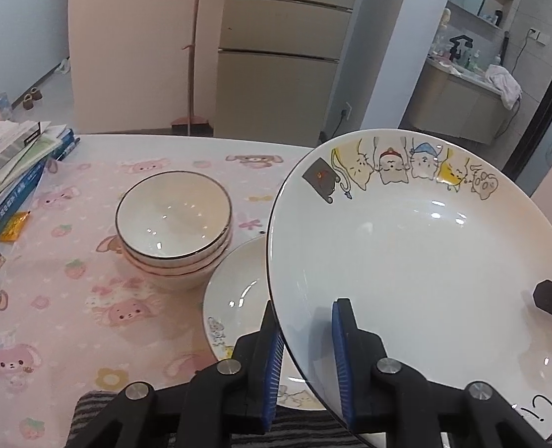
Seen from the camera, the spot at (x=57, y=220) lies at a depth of 36.1 cm.
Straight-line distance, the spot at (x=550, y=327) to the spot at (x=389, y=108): 157.3 cm.
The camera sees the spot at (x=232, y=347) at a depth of 26.7 cm.
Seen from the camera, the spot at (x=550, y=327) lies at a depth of 12.4 cm.
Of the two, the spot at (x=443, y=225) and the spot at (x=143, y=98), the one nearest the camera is the spot at (x=443, y=225).
